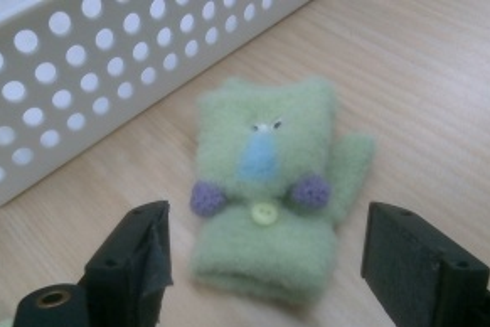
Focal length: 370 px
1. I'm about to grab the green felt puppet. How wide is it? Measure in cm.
It measures about 7.3 cm.
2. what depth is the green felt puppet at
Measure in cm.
It's 15.5 cm away.
